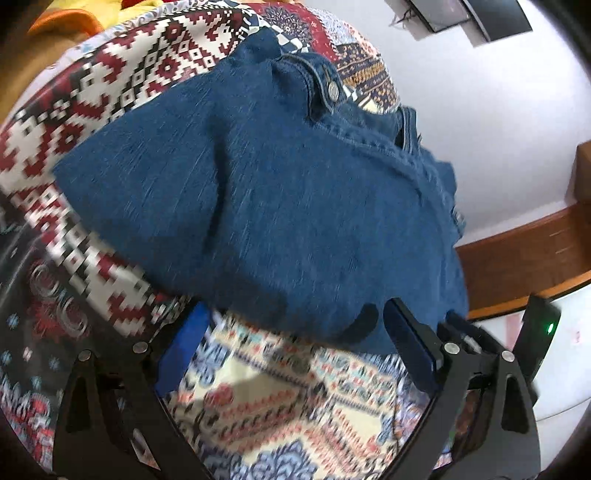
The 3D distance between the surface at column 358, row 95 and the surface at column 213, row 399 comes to 35.0 cm.
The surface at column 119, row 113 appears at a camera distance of 9.3 cm.
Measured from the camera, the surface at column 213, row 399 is 9.0 cm away.
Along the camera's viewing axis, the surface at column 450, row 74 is 85.1 cm out.
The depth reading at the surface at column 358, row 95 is 25.7 cm.
